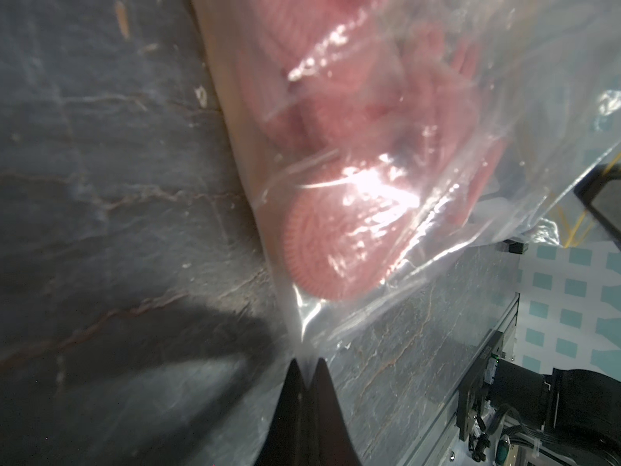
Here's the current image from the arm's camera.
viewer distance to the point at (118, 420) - 2.6 inches
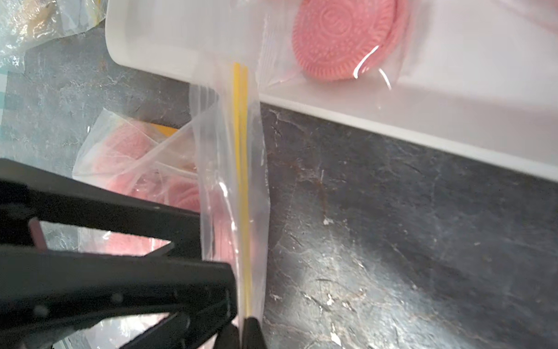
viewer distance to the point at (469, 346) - 4.6 inches
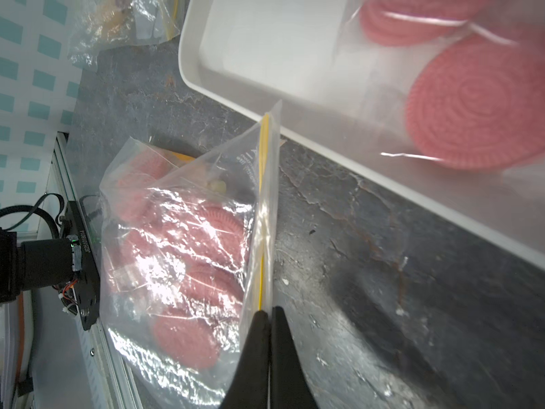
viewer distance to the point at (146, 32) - 9.3 inches
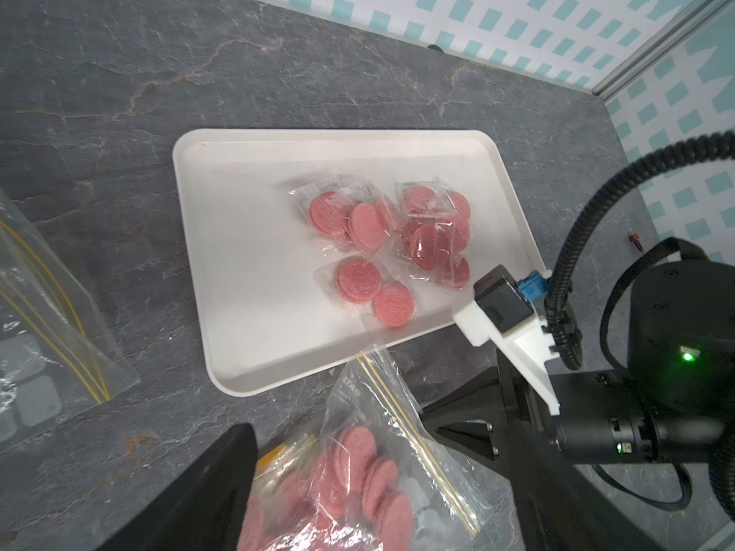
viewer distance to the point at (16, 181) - 9.8 inches
